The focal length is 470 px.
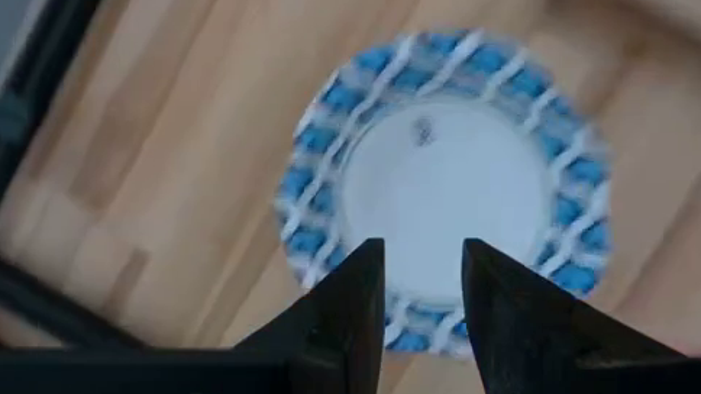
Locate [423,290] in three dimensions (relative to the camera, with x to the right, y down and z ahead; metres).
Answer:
(0.046, 0.058, 0.291)

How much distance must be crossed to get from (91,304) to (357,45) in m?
0.245

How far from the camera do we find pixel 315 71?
11.45 inches

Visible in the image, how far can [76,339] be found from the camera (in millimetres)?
315

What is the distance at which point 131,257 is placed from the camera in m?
0.321

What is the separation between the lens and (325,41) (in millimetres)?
288

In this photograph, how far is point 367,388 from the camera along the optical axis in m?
0.075

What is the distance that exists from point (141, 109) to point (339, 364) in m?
0.295

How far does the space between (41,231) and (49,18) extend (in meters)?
0.137

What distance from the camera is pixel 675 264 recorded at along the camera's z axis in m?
0.272

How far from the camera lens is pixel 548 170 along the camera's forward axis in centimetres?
25.6

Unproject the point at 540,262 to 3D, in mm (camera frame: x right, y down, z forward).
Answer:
(111, 39, 267)

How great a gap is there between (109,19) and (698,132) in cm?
37.2

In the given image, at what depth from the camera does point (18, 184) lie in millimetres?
326

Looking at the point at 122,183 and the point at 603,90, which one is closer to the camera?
the point at 603,90

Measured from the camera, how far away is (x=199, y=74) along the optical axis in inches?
11.86

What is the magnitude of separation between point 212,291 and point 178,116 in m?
0.115

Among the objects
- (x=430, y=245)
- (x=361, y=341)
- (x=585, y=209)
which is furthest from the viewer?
(x=430, y=245)

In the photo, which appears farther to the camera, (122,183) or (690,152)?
(122,183)

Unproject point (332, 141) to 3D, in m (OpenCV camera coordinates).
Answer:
(-0.010, -0.032, 0.269)

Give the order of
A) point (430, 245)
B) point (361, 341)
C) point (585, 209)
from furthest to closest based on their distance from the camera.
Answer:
point (430, 245)
point (585, 209)
point (361, 341)

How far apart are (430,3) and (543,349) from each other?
25.5 cm
